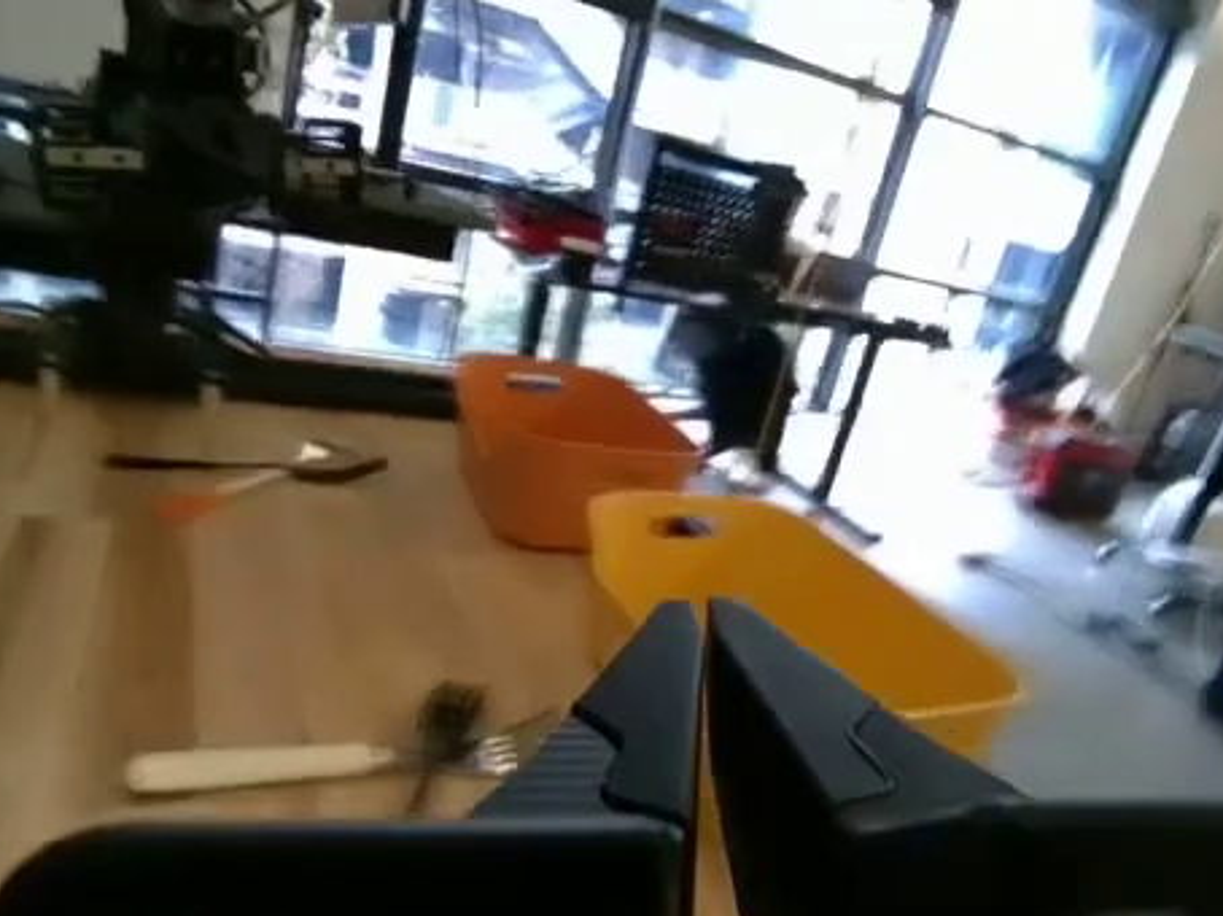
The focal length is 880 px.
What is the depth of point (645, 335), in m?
3.873
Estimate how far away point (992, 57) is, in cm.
411.6
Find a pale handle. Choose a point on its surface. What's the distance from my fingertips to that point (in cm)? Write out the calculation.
Where the fingertips would meet: at (704, 633), depth: about 10.9 cm
Pale handle: at (162, 771), depth: about 31.2 cm
Ahead = object depth - fingertip depth = 31.2 - 10.9 = 20.3 cm
Right of the fingertips: about -17.5 cm
Down from the fingertips: about 8.5 cm
Total distance = sqrt(ahead^2 + right^2 + down^2) = sqrt(20.3^2 + (-17.5)^2 + 8.5^2) = 28.1 cm
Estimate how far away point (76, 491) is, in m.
0.498
